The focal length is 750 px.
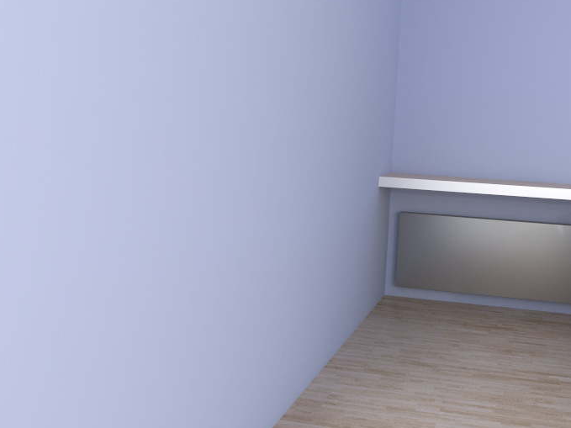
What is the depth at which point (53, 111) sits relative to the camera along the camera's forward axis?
1.39 m

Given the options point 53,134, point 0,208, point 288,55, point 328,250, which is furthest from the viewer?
point 328,250

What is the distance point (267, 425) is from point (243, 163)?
1.04 m

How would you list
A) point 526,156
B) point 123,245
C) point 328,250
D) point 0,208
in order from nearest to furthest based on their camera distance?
1. point 0,208
2. point 123,245
3. point 328,250
4. point 526,156

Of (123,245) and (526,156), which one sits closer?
(123,245)

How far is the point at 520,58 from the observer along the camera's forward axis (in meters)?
4.65

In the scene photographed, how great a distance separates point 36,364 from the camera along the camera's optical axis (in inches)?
55.1

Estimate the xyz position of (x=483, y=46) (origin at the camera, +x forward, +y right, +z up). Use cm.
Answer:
(471, 127, 108)

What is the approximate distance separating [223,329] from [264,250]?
40 cm

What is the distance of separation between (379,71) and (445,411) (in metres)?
2.08

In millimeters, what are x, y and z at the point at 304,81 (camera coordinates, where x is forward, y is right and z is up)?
(2870, 72, 508)

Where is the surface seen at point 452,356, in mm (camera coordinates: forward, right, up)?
(3763, 850, -727)

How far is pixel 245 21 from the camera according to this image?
2250mm

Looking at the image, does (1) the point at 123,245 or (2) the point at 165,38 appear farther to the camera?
(2) the point at 165,38

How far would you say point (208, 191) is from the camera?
82.1 inches

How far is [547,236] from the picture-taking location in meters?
4.63

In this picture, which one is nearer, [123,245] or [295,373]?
[123,245]

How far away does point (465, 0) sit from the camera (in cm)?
471

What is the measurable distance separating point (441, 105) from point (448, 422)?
249 cm

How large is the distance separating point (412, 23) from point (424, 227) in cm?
134

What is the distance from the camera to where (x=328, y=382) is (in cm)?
334

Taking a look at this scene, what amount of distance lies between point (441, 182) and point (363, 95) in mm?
841

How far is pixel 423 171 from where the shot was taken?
491cm
